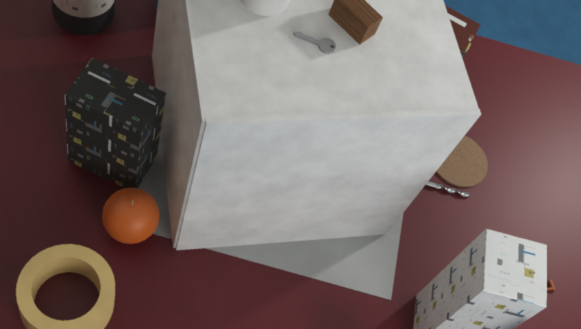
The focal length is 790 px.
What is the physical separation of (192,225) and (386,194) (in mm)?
236

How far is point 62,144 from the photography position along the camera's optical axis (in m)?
1.036

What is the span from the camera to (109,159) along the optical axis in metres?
0.976

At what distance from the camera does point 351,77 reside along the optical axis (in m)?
0.801

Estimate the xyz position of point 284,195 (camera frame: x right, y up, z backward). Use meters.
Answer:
(-0.007, -0.035, -0.907)

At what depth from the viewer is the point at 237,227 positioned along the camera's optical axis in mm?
969

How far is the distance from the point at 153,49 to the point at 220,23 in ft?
1.091

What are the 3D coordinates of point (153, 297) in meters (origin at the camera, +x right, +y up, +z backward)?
(-0.168, -0.163, -0.964)

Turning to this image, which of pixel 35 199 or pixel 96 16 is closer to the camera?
pixel 35 199

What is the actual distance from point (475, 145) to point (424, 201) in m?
0.133

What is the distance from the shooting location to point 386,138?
82.5cm

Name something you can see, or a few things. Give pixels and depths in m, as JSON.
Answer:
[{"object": "block", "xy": [355, 18], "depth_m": 0.805}, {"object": "key", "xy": [321, 43], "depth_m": 0.809}, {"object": "coaster", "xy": [464, 164], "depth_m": 1.158}]

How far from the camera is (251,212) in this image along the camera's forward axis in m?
0.934

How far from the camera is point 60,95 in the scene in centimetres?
107.1

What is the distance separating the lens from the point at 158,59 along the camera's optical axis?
3.464 ft

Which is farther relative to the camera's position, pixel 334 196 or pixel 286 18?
pixel 334 196

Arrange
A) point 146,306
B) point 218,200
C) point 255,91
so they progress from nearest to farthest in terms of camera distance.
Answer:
point 255,91, point 218,200, point 146,306

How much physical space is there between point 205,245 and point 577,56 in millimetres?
1851
